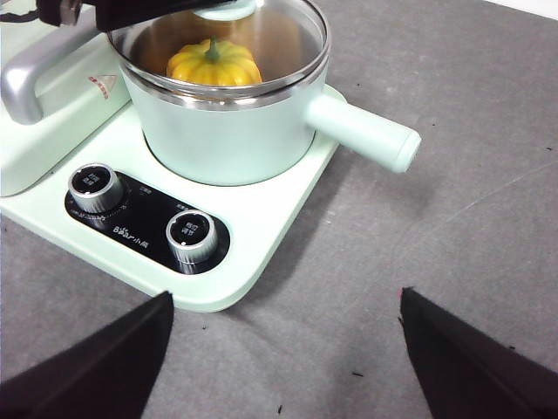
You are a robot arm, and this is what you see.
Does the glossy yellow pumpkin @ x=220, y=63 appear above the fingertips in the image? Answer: Yes
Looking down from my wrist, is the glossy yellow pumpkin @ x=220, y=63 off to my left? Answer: Yes
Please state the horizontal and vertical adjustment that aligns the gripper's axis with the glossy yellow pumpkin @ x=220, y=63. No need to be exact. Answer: Left 0.05 metres, up 0.07 metres
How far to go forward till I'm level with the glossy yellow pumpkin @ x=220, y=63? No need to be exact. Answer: 0.24 metres
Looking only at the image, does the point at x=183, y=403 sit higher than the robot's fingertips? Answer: No
